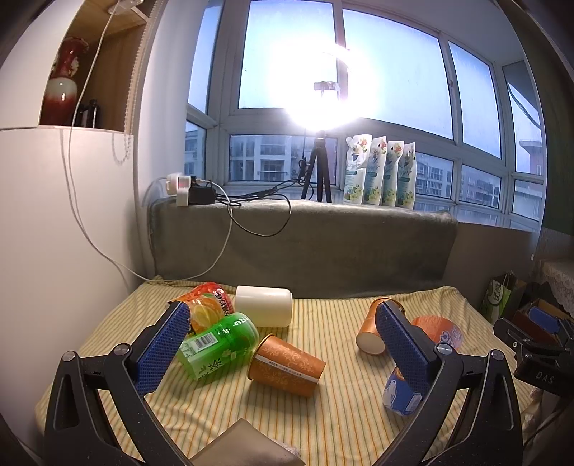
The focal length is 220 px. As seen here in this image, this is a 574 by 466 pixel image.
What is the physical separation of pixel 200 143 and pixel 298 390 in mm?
1181

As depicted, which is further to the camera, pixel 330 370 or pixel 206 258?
pixel 206 258

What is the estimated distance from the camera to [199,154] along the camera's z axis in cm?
107.4

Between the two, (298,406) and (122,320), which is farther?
(122,320)

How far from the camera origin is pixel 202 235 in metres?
0.494

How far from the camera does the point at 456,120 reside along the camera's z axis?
3.391 feet

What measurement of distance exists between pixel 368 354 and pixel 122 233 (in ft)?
1.932

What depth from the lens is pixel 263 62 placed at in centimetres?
101.3

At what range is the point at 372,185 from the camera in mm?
644

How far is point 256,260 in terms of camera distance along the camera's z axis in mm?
503

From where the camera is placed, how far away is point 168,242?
503mm

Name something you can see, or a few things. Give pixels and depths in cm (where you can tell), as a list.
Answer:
- orange patterned cup (287, 365): 22.7 cm
- green cup (219, 344): 25.9 cm
- white cup (263, 304): 35.0 cm
- white cabinet (64, 229)
- striped yellow cloth (337, 423): 18.6 cm
- red-orange cup (211, 304): 31.8 cm

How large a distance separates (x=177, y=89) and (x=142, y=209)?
0.451 meters

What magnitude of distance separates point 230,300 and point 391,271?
15.73 inches

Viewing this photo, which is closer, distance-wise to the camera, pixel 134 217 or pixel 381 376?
pixel 381 376

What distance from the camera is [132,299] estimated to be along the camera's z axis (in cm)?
39.8

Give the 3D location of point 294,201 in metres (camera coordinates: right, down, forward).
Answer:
(0.026, -0.087, 0.511)

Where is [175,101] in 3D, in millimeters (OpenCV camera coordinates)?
(-370, -472, 588)
